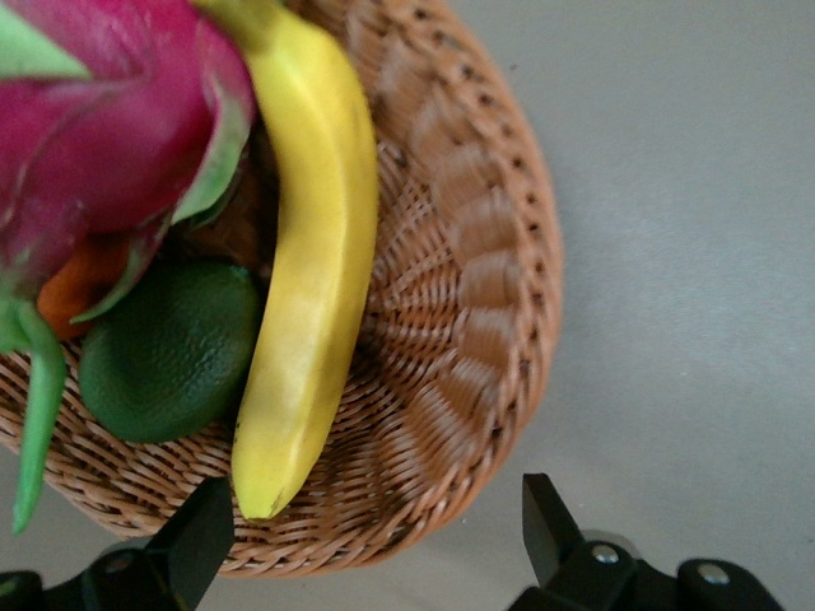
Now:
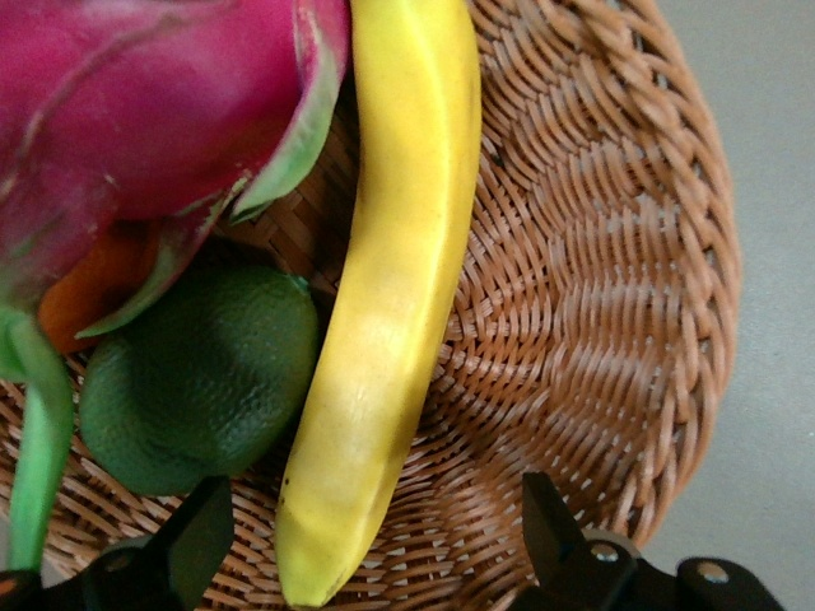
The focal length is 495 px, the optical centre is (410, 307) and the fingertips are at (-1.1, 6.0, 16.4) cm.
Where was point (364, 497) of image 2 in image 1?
[295, 433]
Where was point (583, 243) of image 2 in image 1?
[468, 227]
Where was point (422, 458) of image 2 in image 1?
[361, 411]
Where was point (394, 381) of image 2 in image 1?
[314, 343]
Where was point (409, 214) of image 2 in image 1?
[316, 214]
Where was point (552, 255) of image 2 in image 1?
[452, 238]
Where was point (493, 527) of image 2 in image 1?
[411, 456]
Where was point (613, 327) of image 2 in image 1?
[488, 293]
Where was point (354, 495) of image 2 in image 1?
[287, 432]
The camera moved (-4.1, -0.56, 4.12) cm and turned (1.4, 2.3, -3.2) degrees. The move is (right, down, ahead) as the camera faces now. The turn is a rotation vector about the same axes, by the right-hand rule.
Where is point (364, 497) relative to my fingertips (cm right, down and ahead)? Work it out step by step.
Same point in image 1: (295, 433)
Lens distortion: small
With the camera's turn undone = (295, 433) rotated by (-1.4, -2.3, 3.2) degrees = (266, 440)
Disparity in x = 266 - 364 = -98 px
Pixels from centre = 266 - 410 = -144 px
Depth = (focal length * move right - pixels from centre * move ahead) / disparity = (495 * (-4.1) - (-144) * 4.12) / (-98) = (-2029.5 - (-593.28)) / (-98) = -1436.22 / (-98) = 14.7 cm
Right of the camera = (x - centre x) * depth / focal length = (364 - 410) * 14.7 / 495 = -1.4 cm
Down from the camera = (y - centre y) * depth / focal length = (497 - 307) * 14.7 / 495 = 5.6 cm
Offset = (right, down, depth) - fingertips = (-1.4, 5.6, 14.7) - (-1.1, 6.0, 16.4) = (-0.3, -0.4, -1.7) cm
Between the fingers? yes
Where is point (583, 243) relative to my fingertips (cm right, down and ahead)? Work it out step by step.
Same point in image 1: (468, 227)
Lens distortion: small
With the camera's turn undone = (468, 227) rotated by (-1.4, -2.3, 3.2) degrees = (452, 242)
Disparity in x = 452 - 583 = -131 px
Pixels from centre = 452 - 410 = 42 px
Depth = (focal length * move right - pixels from centre * move ahead) / disparity = (495 * (-4.1) - 42 * 4.12) / (-131) = (-2029.5 - 173.04) / (-131) = -2202.54 / (-131) = 16.8 cm
Right of the camera = (x - centre x) * depth / focal length = (583 - 410) * 16.8 / 495 = 5.9 cm
Down from the camera = (y - centre y) * depth / focal length = (243 - 307) * 16.8 / 495 = -2.2 cm
Offset = (right, down, depth) - fingertips = (5.9, -2.2, 16.8) - (-1.1, 6.0, 16.4) = (7.0, -8.2, 0.4) cm
Between the fingers? no
